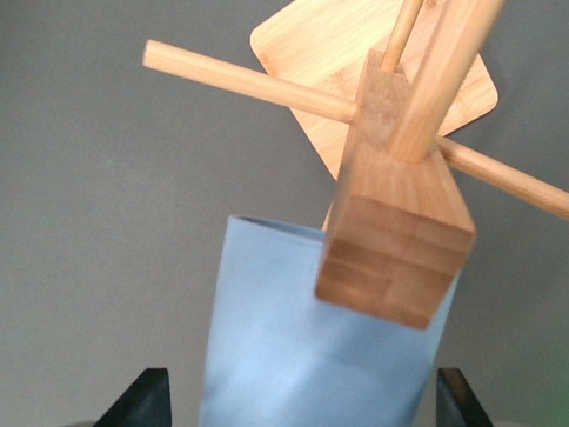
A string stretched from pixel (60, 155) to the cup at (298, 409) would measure four hundred forty-five millimetres.
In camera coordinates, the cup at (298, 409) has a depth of one hundred seventeen millimetres.
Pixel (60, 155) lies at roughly four hundred eighty-two millimetres from the camera.
